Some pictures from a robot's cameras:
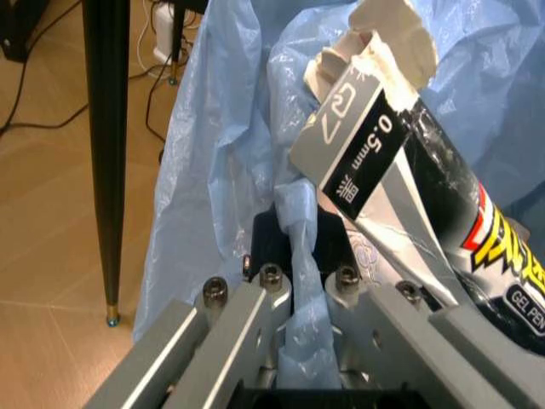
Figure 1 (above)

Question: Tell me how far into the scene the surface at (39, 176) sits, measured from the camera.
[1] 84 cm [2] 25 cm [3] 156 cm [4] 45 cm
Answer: 1

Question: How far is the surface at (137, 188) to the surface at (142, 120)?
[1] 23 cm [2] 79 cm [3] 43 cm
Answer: 1

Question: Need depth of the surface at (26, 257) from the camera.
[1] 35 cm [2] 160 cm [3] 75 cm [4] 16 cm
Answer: 3

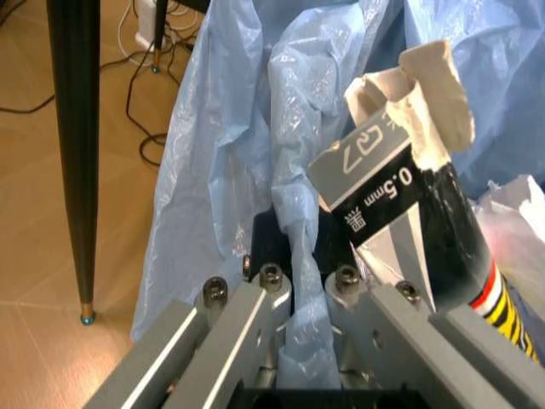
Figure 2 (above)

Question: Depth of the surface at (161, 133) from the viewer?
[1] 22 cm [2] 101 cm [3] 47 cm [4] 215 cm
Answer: 2

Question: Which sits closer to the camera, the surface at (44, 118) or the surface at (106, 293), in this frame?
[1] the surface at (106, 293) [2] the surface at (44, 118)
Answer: 1

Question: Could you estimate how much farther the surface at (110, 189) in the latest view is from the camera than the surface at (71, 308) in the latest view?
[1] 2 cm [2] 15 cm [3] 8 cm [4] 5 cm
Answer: 2

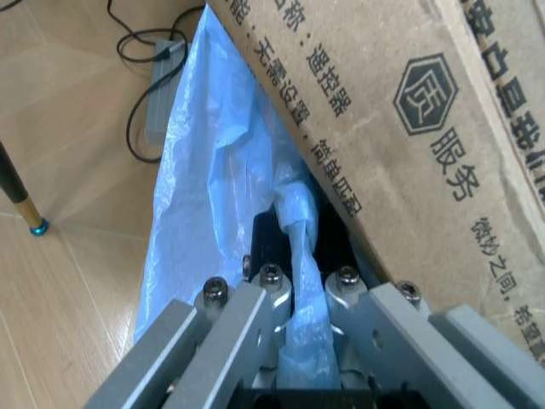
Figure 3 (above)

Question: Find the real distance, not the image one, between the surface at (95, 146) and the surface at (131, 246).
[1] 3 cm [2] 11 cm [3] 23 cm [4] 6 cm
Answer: 3

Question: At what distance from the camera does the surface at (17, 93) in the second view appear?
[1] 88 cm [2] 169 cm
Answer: 1

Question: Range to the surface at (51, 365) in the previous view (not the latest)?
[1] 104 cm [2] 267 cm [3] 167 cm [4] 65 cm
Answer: 4

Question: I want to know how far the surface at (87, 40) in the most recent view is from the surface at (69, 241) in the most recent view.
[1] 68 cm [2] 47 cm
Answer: 2

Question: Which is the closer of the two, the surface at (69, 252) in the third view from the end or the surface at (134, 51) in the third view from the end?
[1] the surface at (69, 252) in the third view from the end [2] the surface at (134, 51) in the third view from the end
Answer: 1

